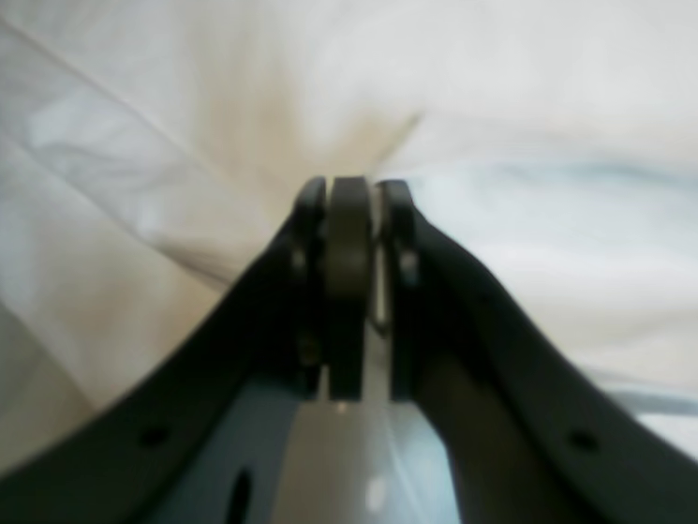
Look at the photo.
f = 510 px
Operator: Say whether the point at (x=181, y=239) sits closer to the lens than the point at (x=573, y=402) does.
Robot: Nope
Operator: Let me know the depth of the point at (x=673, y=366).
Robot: 14.7 cm
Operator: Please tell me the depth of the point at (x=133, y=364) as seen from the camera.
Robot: 21.2 cm
